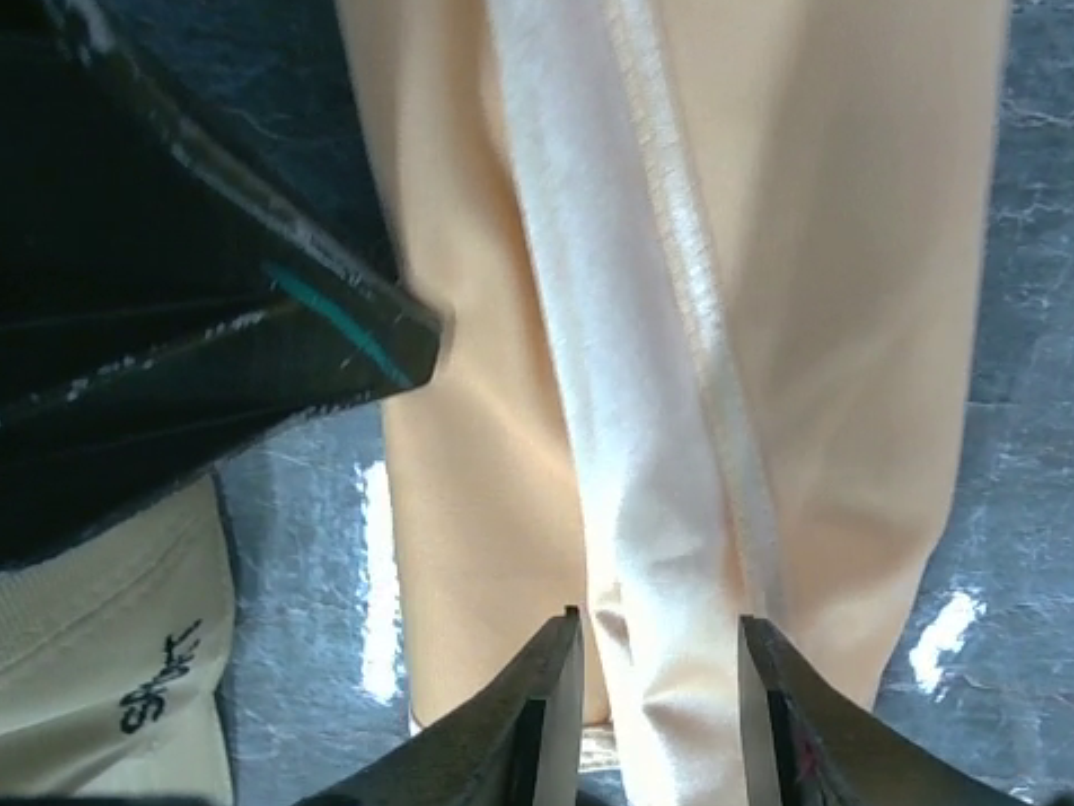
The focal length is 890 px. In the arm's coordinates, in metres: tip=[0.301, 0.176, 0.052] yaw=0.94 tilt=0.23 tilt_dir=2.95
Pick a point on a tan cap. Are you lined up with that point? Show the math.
Tan cap: at (91, 655)
Where the gripper would land: (668, 575)
Offset right in the image: about -0.108 m
Offset up in the image: about -0.015 m
Image right, in the arm's axes = (cos(yaw), sin(yaw)) = (cos(0.94), sin(0.94)) = (0.590, 0.808)
Image up, in the arm's axes = (-sin(yaw), cos(yaw)) = (-0.808, 0.590)
Move = offset right * image right + offset up * image up = -0.108 * (0.590, 0.808) + (-0.015) * (-0.808, 0.590) = (-0.052, -0.096) m
Goal = tip + move = (0.301, 0.176) + (-0.052, -0.096) = (0.249, 0.080) m
Length of the move = sqrt((-0.052)^2 + (-0.096)^2) = 0.109 m
Lined up (within 0.02 m)? 0.109 >= 0.02, so no
